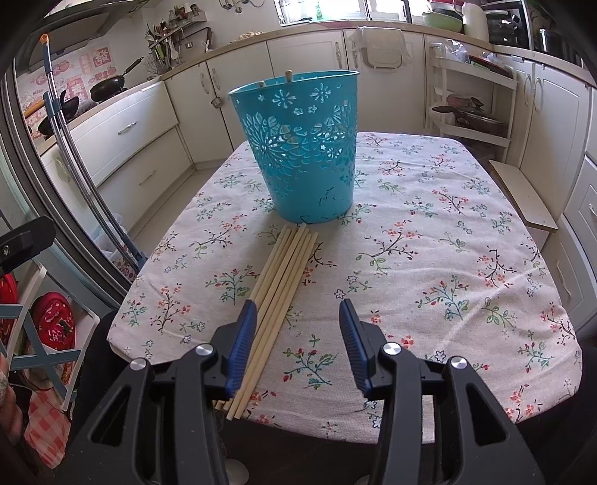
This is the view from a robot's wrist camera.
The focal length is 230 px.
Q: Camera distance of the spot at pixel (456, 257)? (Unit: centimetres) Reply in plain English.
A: That's 19.1 cm.
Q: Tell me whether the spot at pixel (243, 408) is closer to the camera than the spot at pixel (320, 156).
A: Yep
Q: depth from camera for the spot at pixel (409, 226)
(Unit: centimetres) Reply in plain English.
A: It's about 23.3 cm away.
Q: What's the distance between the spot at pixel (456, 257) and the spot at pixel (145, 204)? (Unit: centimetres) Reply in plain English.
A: They're about 142.5 cm apart.
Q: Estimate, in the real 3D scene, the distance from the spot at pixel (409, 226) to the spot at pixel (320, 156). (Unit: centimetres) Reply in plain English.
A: Estimated: 12.4 cm.
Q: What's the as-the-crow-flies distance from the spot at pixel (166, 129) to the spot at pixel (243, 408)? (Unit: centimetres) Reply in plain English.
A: Straight line: 152.6 cm.
